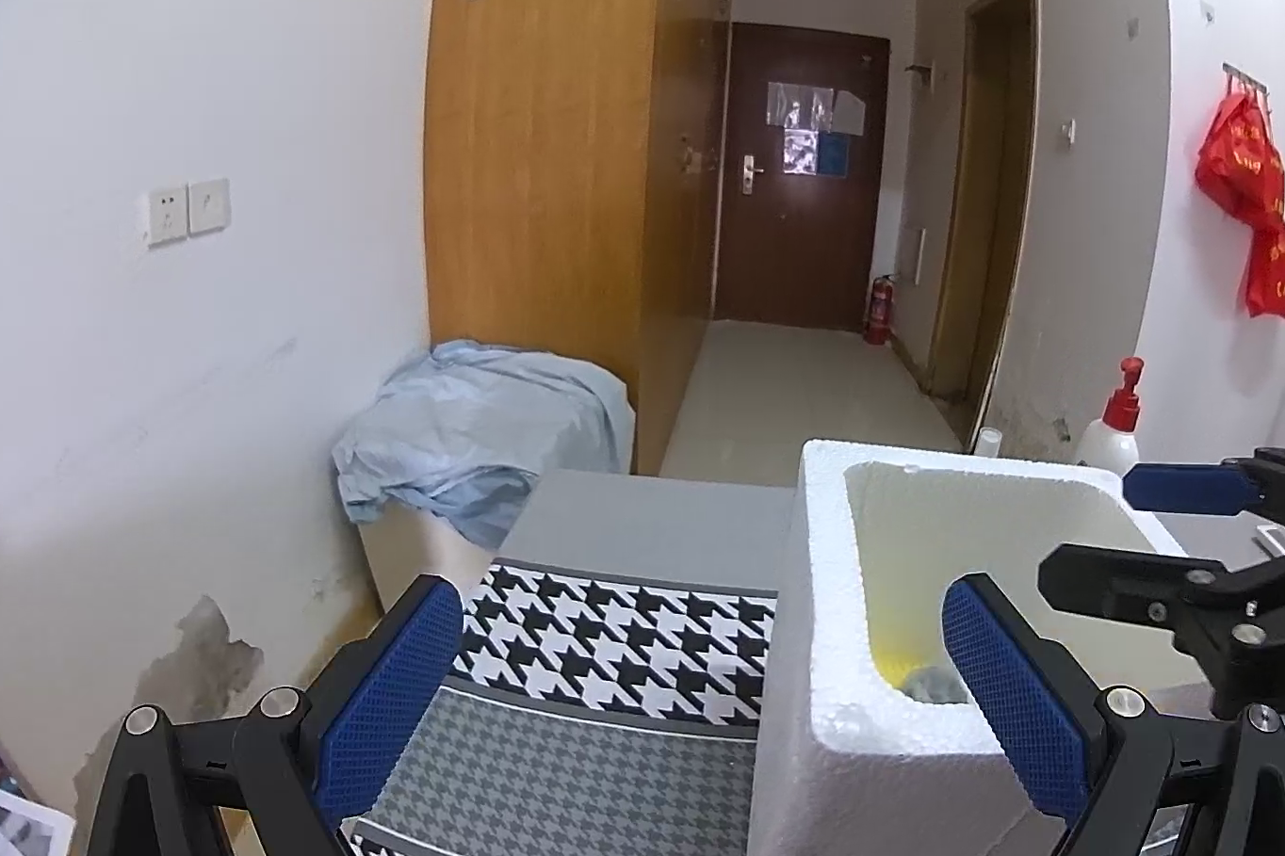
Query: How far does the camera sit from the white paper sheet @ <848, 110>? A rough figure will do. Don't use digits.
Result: three hundred thirty-two centimetres
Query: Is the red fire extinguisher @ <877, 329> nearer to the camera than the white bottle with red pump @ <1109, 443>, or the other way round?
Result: the white bottle with red pump
